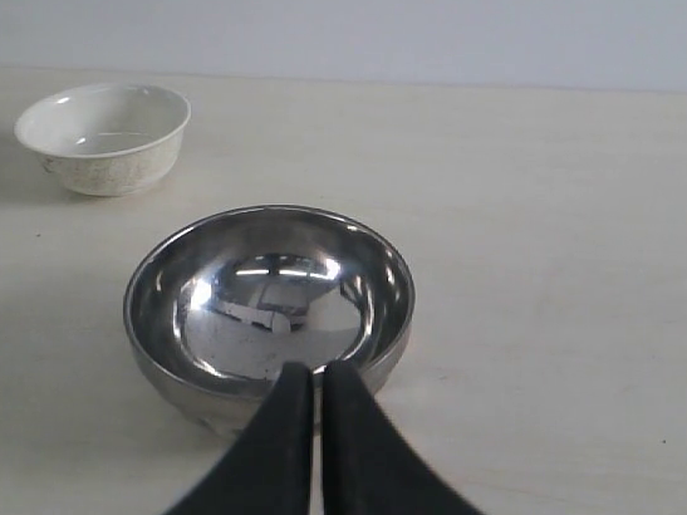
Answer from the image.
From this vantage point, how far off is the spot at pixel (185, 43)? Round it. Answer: 64 centimetres
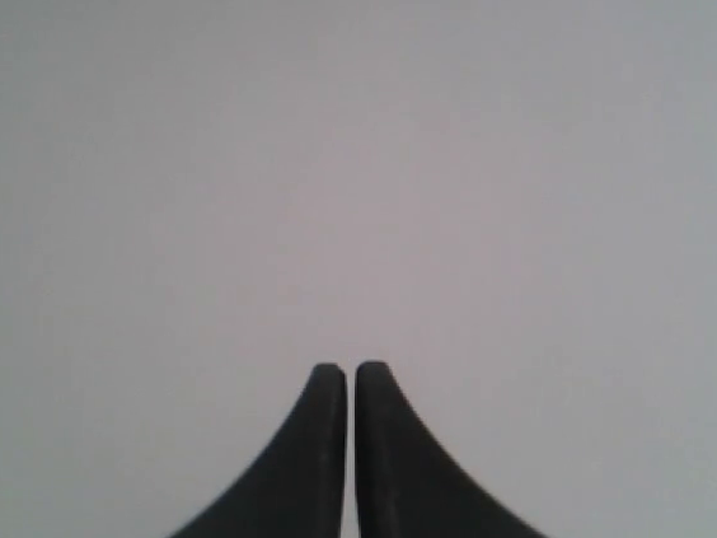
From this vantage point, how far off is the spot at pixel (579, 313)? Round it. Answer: 36 centimetres
